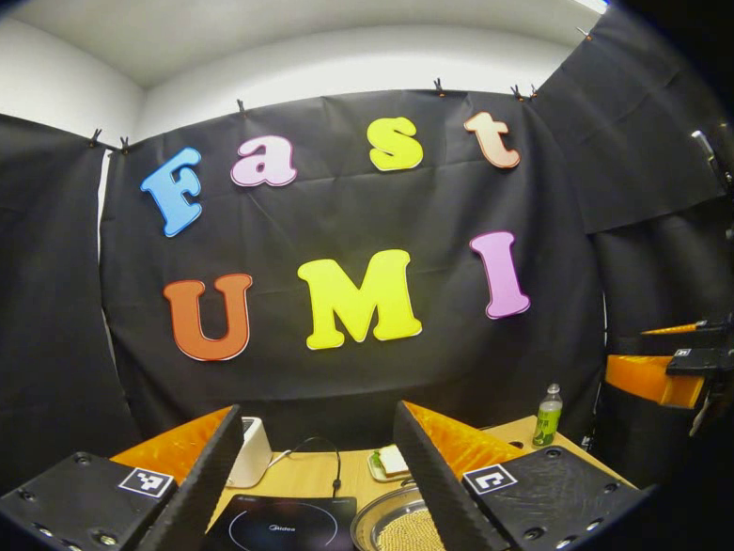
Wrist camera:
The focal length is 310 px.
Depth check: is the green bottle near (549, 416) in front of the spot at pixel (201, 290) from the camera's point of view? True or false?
true
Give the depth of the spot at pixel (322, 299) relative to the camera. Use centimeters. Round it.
84
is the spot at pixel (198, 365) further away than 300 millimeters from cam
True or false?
true
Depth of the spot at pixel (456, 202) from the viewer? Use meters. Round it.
0.90
